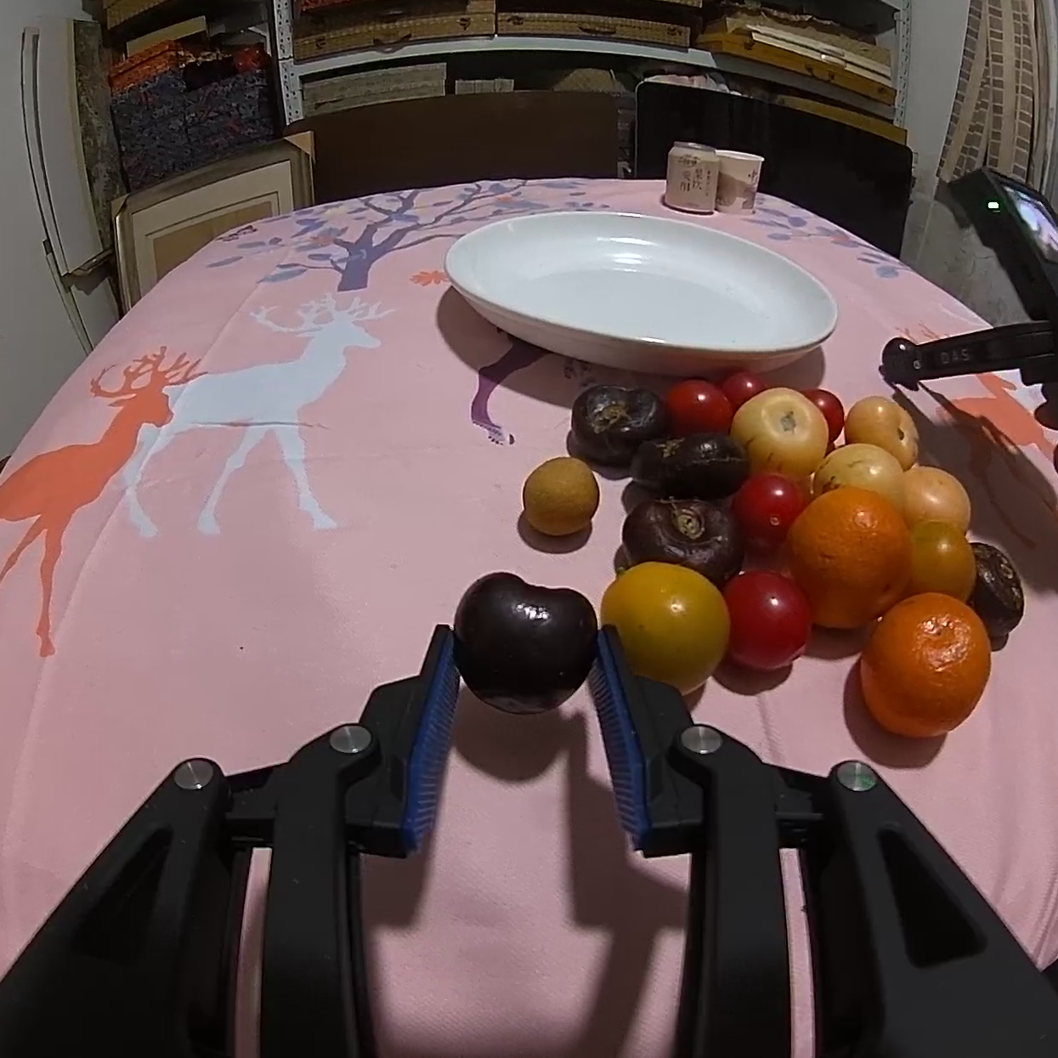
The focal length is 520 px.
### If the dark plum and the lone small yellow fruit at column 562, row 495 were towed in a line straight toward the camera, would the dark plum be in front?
Yes

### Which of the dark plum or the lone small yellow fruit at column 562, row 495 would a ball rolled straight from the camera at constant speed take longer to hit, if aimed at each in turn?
The lone small yellow fruit

